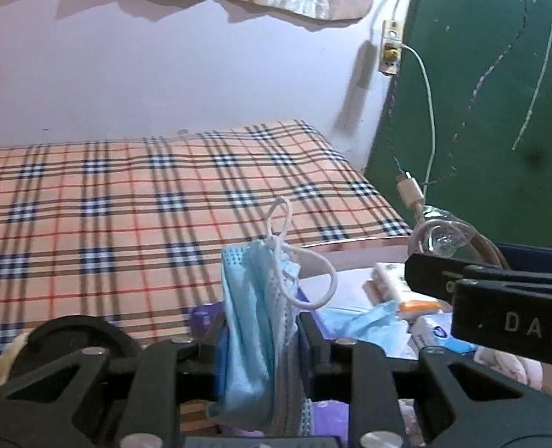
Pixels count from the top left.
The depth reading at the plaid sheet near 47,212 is 44.9 cm.
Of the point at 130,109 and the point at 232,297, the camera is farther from the point at 130,109.
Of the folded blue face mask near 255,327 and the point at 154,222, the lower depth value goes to the folded blue face mask near 255,327.
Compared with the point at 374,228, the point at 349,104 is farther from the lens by 68.3 cm.
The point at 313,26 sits 104.6 cm from the camera.
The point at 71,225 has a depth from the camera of 44.2 cm.
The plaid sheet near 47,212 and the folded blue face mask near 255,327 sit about 42.1 cm from each other.
